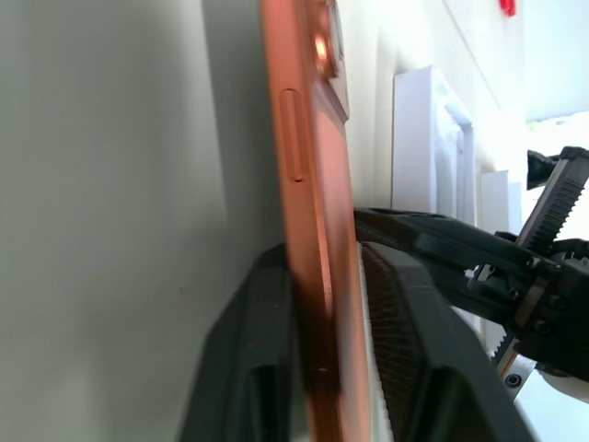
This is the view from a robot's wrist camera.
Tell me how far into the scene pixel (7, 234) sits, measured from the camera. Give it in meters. 0.066 meters
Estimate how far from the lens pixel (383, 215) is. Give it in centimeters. 14.4 centimeters
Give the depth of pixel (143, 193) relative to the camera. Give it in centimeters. 8.4 centimeters
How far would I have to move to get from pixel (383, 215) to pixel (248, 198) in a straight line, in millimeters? 60 millimeters
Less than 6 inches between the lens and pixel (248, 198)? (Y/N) Y
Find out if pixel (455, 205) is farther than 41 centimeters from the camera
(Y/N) N
